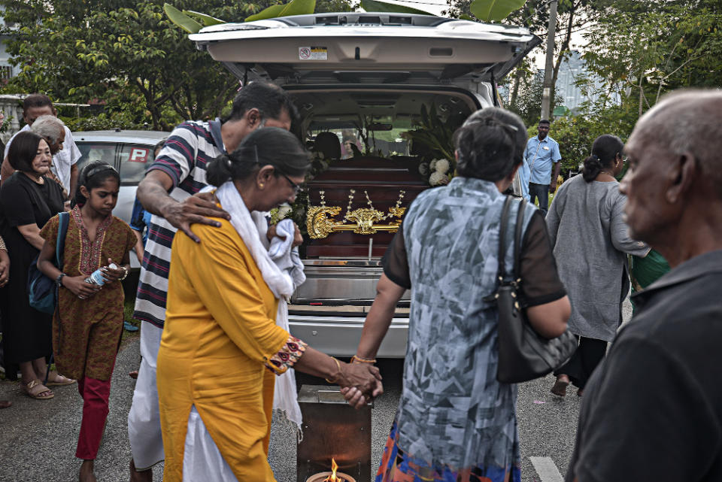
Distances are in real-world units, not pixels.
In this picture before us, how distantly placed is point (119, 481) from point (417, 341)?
78.9 inches

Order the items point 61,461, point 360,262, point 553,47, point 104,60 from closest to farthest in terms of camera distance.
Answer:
point 61,461 → point 360,262 → point 104,60 → point 553,47

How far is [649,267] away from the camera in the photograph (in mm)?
4113

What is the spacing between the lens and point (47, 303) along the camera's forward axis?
3.66m

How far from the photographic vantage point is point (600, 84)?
1819 cm

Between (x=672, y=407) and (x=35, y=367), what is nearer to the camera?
(x=672, y=407)

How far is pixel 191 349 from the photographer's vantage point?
212cm

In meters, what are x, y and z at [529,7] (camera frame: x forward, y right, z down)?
(26.08, 6.74, -9.34)

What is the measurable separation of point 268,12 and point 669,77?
47.5ft

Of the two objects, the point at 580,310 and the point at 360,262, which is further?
the point at 360,262

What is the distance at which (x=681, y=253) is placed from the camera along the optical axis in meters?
1.07

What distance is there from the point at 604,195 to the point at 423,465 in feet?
8.87

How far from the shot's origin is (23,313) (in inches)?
170

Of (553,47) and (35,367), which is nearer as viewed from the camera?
(35,367)

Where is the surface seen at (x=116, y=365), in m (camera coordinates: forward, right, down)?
(5.02, -1.88, 0.95)

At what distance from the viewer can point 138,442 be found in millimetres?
2670

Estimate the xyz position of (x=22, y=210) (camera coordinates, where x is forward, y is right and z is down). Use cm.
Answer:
(417, -216, -19)

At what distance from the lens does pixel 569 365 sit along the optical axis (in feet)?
14.4

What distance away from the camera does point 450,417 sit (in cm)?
195

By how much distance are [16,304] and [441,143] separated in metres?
3.53

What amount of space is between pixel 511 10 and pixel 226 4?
1035 centimetres

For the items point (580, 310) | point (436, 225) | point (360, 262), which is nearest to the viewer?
point (436, 225)

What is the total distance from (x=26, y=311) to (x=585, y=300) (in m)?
3.68
